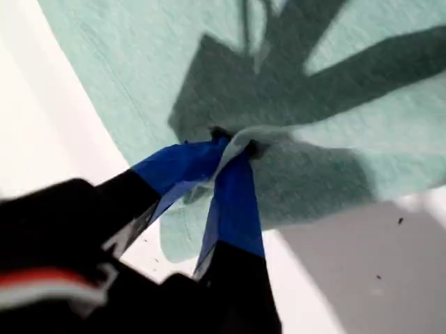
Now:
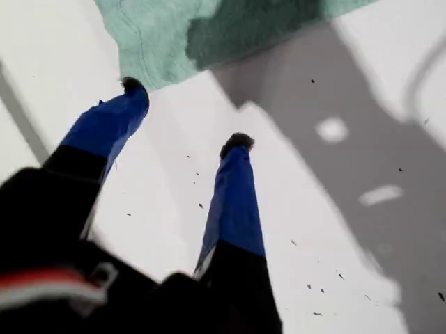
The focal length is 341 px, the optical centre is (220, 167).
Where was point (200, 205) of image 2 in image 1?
hidden
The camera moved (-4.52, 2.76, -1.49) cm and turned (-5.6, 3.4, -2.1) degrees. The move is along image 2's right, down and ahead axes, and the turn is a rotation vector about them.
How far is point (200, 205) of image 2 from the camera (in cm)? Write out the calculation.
In image 1: hidden, so can't triangulate
Depth ≈ 24.6 cm
